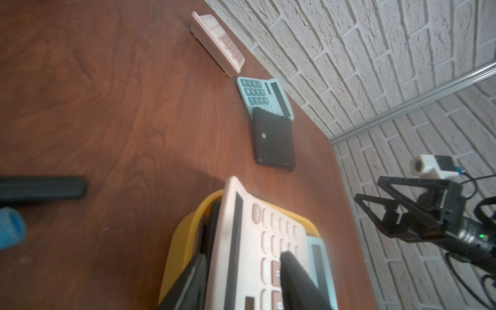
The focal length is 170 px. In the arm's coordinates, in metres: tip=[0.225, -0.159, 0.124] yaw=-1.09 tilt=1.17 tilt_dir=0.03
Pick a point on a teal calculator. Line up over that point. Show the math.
Teal calculator: at (262, 93)
Where the gripper would land: (213, 259)
Gap right in the image: about 0.163 m
Gap up in the image: about 0.334 m
Image right, in the arm's axes = (cos(yaw), sin(yaw)) = (cos(-1.09), sin(-1.09)) = (0.462, -0.887)
Image up, in the arm's axes = (-sin(yaw), cos(yaw)) = (0.887, 0.462)
Move = gap right * image right + gap up * image up = 0.163 * (0.462, -0.887) + 0.334 * (0.887, 0.462) = (0.372, 0.010) m
New position = tip + move = (0.225, -0.159) + (0.372, 0.010) = (0.597, -0.149) m
Distance to move = sqrt(0.372^2 + 0.010^2) = 0.372 m
Already lined up (within 0.02 m)? 0.372 >= 0.02, so no
